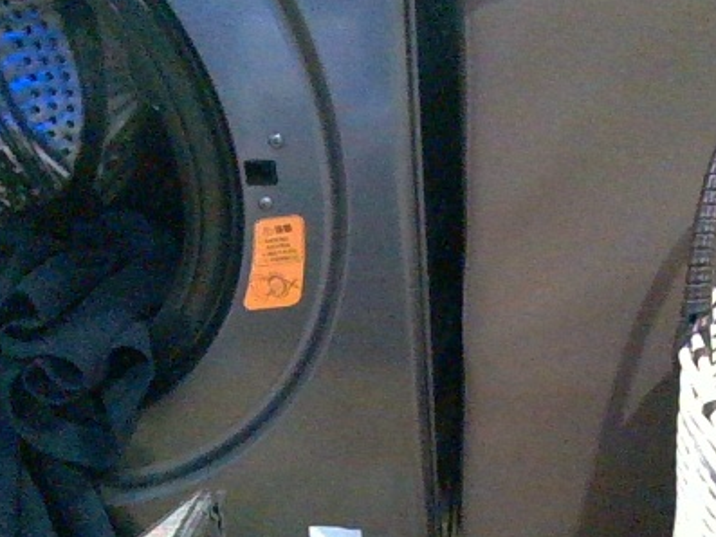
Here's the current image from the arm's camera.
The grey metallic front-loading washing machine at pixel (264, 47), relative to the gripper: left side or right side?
To reach the grey metallic front-loading washing machine at pixel (264, 47), the hand has to go left.

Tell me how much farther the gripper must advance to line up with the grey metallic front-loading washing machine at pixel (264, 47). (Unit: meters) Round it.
Measured along the approach axis, the fingertips are short of the grey metallic front-loading washing machine at pixel (264, 47) by 0.33 meters.

